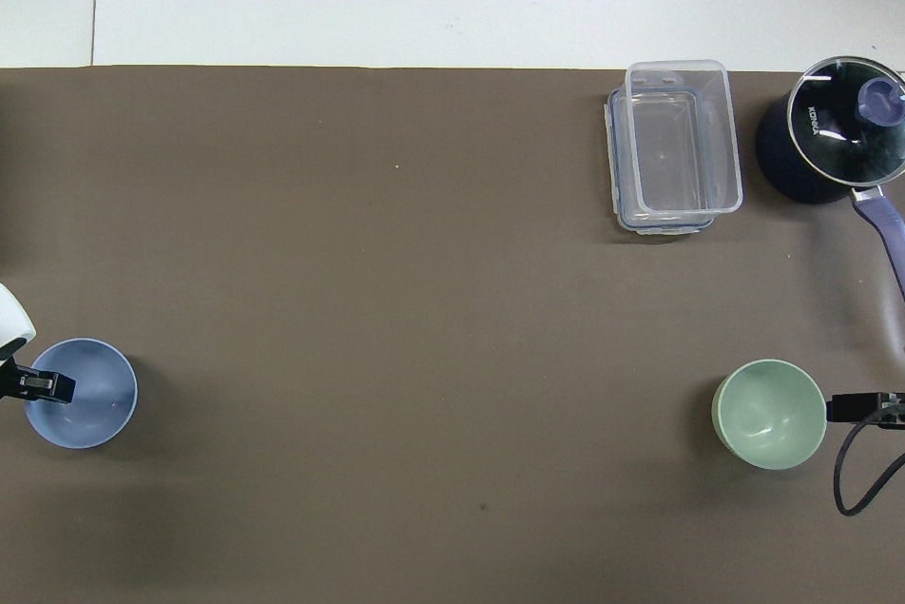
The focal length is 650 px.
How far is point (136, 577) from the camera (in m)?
0.819
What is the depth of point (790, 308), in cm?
86.2
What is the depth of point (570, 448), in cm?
84.4
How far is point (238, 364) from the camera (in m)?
0.854
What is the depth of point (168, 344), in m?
0.858
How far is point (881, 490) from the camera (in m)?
0.847
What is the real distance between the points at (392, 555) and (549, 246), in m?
0.456
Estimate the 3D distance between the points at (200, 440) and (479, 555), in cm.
38.9
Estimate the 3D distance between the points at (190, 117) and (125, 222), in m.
0.169
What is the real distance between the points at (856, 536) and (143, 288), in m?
0.980
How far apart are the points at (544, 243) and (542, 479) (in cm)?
31.2
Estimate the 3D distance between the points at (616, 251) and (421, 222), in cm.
26.5
